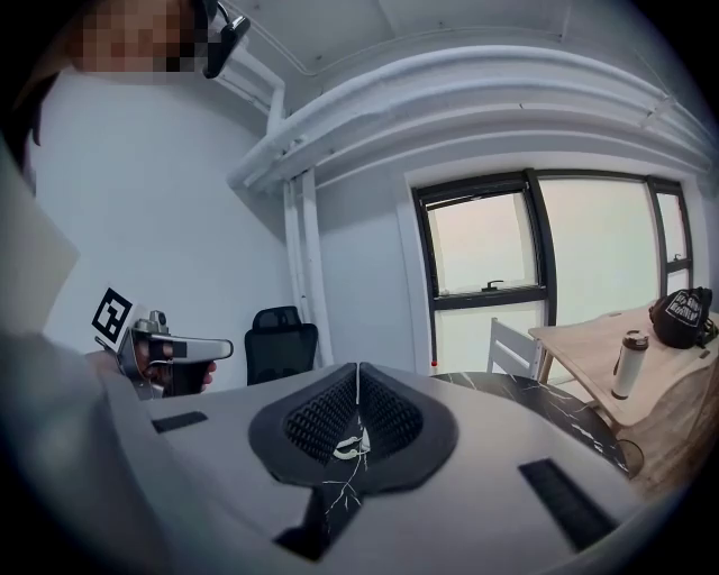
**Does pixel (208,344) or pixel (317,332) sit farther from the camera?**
Pixel (317,332)

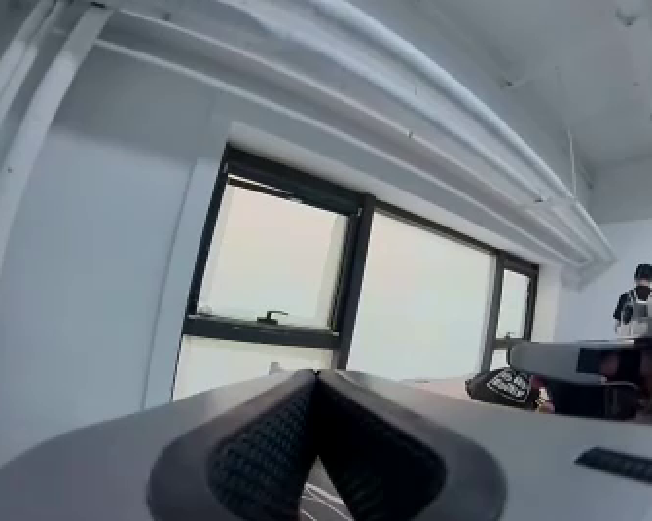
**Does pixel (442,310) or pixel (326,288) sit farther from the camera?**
Pixel (442,310)

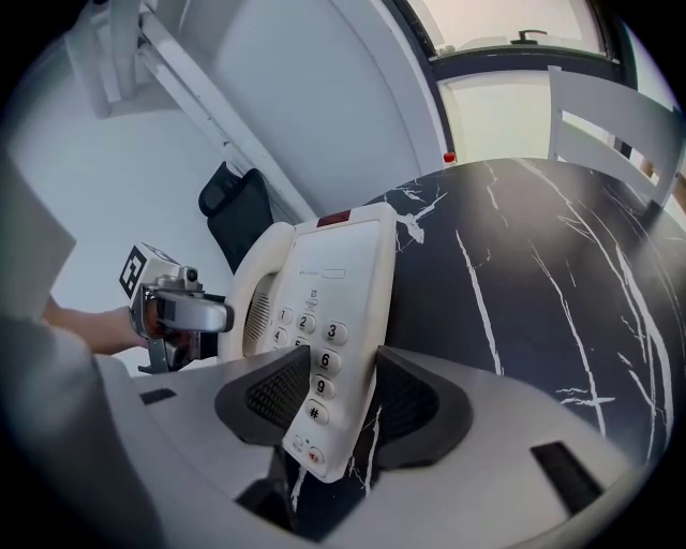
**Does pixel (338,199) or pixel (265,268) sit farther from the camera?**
Pixel (338,199)

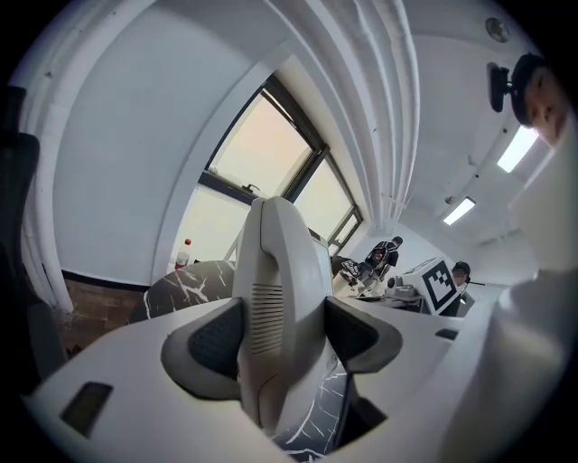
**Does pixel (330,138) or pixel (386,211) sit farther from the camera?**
Pixel (386,211)

